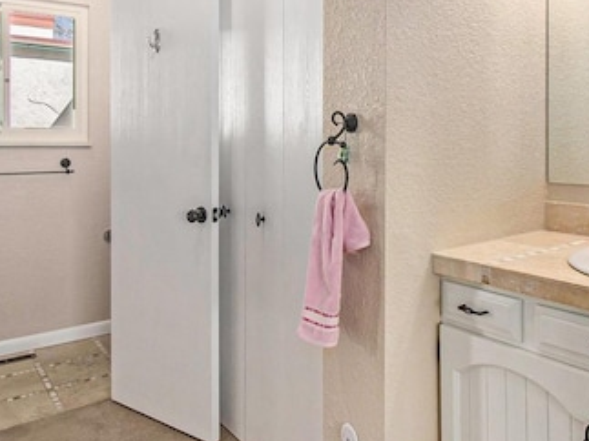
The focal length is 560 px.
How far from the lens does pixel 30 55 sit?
361 centimetres

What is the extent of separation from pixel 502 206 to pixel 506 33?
0.58m

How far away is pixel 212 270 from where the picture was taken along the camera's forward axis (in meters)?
2.37

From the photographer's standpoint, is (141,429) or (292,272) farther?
(141,429)

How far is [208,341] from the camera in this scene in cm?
243

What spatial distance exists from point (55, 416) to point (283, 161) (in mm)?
1680

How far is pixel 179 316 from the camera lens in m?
2.56

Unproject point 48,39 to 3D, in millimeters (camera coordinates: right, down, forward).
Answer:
(-1494, -1133, 3633)

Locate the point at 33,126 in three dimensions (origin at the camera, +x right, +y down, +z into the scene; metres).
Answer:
(-1.56, -0.59, 3.68)

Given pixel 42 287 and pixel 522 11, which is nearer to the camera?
pixel 522 11

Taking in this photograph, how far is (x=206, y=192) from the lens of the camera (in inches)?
92.2

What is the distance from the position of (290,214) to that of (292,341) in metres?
0.45

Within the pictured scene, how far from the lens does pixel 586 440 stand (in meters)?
1.30

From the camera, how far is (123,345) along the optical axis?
2.89 metres

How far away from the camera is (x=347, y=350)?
175 cm

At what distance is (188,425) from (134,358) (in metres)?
0.45

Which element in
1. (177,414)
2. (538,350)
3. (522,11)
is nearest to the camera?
(538,350)

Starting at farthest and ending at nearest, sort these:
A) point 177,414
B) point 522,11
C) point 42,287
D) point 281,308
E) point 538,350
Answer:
point 42,287
point 177,414
point 281,308
point 522,11
point 538,350

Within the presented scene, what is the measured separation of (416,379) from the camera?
5.46ft

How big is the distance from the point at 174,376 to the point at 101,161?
174 cm

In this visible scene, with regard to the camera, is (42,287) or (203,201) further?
(42,287)

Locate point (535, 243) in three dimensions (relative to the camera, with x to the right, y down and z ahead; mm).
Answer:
(769, 75, 1724)

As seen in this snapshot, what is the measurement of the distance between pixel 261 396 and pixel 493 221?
45.7 inches
